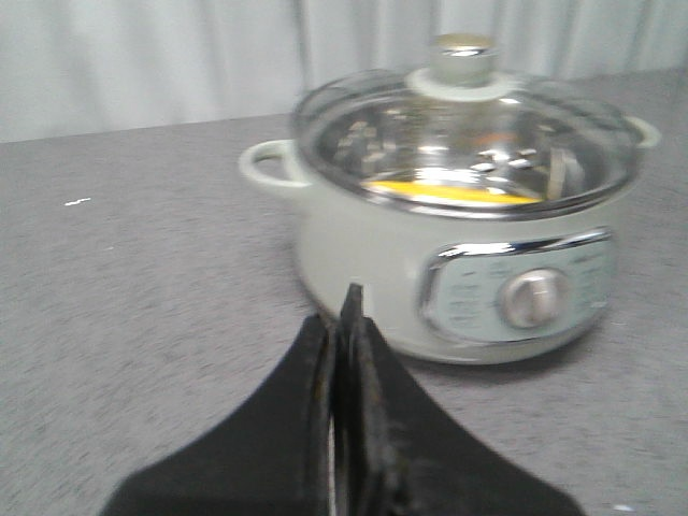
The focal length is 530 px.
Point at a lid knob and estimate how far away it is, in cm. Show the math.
Pixel: (462, 61)
Opposite edges: (432, 56), (495, 64)
Size in pixels = √((495 − 432)² + (64 − 56)²) = 64 px
Real size ≈ 4.0 cm
Depth = focal length × real size / size in pixels = 530 × 4.0 / 64 = 33.1 cm
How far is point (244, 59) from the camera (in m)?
0.692
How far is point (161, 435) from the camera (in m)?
0.326
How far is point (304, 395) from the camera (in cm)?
8.3
